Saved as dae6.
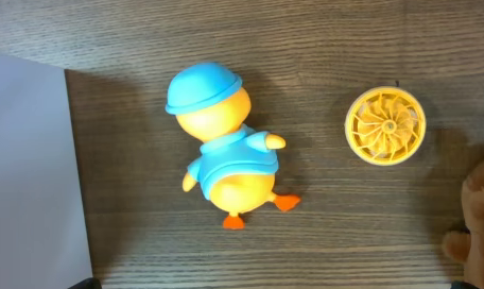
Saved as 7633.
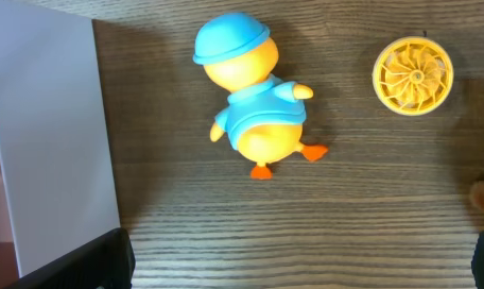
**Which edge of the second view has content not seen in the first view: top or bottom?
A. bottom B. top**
A

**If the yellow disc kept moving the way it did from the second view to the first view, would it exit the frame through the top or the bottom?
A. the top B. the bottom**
B

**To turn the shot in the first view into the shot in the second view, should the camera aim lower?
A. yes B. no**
A

